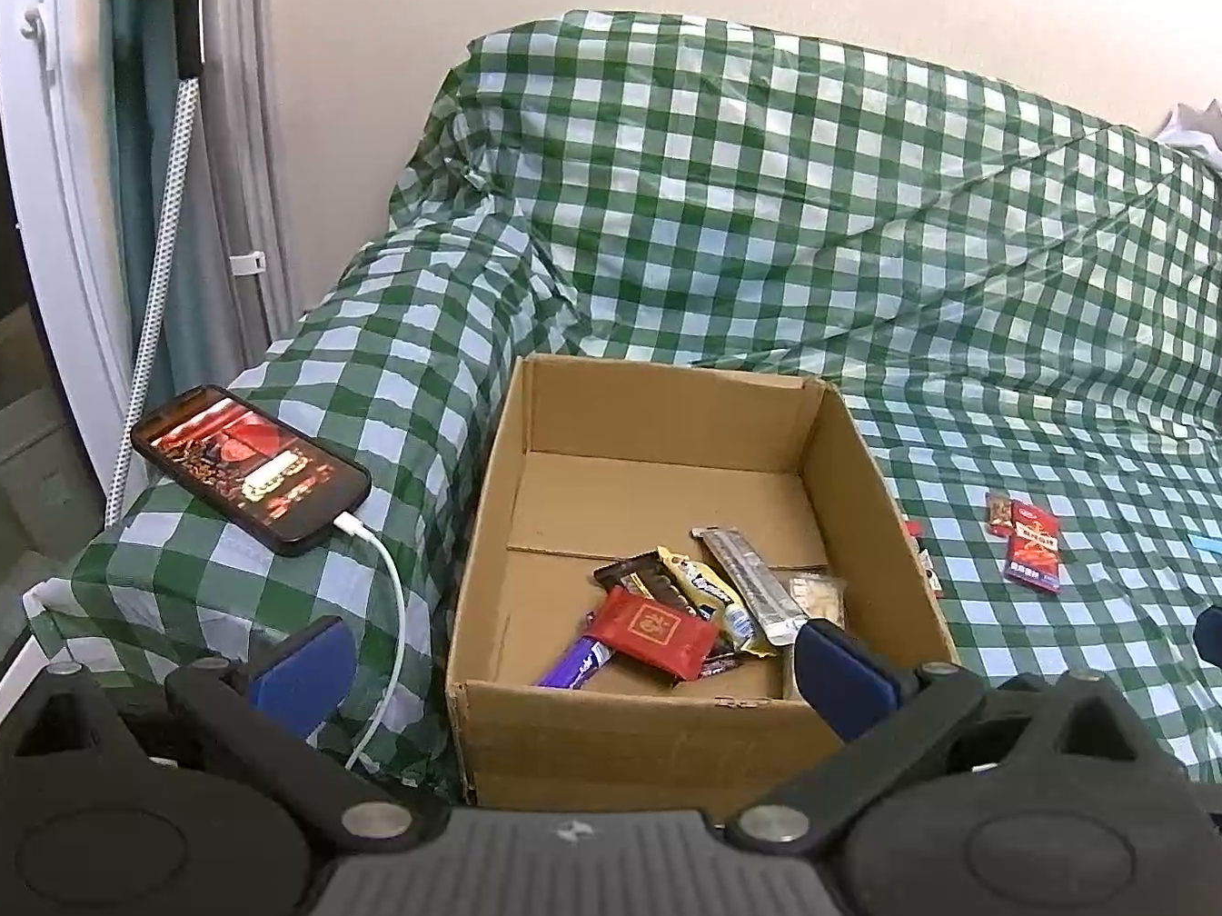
<question>If the camera swivels sideways, in which direction, right or left, is the green-and-white checked cover at pixel column 1008, row 277 lost before it is ever centred?
[1] right
[2] left</question>
<answer>2</answer>
<question>To make the centring error on the green-and-white checked cover at pixel column 1008, row 277 worse, should the camera be rotated left or right?
[1] right
[2] left</question>
<answer>2</answer>
